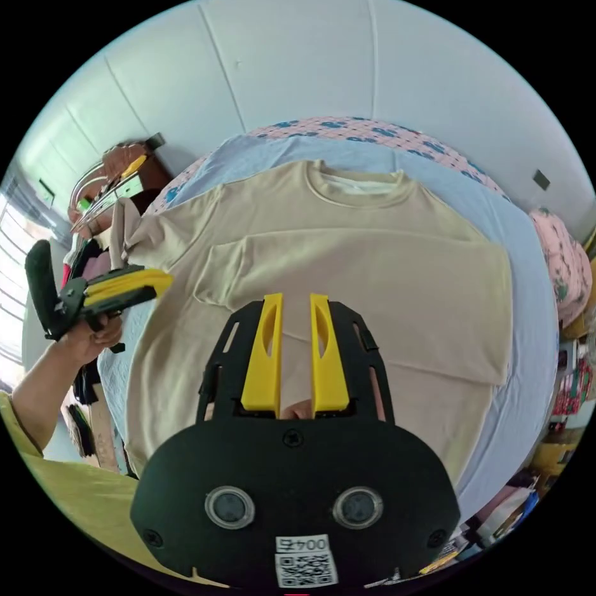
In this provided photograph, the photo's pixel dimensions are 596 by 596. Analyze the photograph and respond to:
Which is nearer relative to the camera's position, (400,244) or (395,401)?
(395,401)

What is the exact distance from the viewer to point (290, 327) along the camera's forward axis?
8.31 inches

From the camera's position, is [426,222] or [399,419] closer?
[399,419]

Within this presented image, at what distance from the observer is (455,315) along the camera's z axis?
0.186 m

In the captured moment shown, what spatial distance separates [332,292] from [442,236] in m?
0.222

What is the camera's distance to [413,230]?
23.9 cm

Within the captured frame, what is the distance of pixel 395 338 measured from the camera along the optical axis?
191mm

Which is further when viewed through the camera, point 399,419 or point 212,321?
point 212,321

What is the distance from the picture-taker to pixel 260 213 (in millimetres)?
289

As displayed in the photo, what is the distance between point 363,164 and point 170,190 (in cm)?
56.7

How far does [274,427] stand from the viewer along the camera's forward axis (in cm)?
4.6

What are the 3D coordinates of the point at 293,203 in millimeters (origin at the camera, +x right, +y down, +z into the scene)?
(-8, -169, 289)

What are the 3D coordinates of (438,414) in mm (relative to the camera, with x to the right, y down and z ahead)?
(184, 151, 156)

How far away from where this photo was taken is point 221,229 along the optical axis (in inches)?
11.30

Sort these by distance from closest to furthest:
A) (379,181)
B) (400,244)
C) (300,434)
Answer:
(300,434) < (400,244) < (379,181)

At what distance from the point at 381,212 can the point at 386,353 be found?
22.3 centimetres

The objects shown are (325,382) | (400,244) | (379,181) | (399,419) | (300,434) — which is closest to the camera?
(300,434)

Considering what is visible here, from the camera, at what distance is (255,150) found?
393mm

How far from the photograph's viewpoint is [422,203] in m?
0.251

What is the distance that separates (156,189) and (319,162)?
1.019 m

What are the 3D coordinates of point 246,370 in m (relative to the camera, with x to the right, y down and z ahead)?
(-0.022, 0.030, 0.069)

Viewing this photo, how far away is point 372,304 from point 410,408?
14.4 centimetres

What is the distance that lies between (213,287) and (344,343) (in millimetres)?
210
